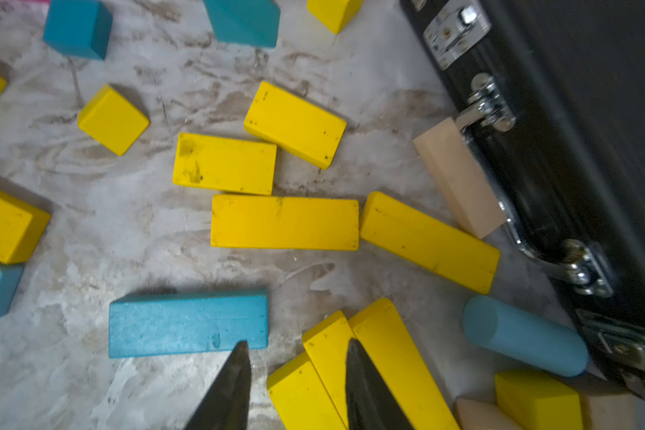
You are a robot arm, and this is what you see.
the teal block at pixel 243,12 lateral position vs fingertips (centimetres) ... left: 3.6
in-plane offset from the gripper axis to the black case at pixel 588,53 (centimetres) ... right: 14.8; up: 8.7
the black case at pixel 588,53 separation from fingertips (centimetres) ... 19.8
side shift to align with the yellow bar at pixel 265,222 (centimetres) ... left: 2.2
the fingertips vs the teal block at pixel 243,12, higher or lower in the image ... lower
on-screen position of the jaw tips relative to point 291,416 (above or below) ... above
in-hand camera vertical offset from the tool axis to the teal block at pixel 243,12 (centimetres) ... up: 10.7
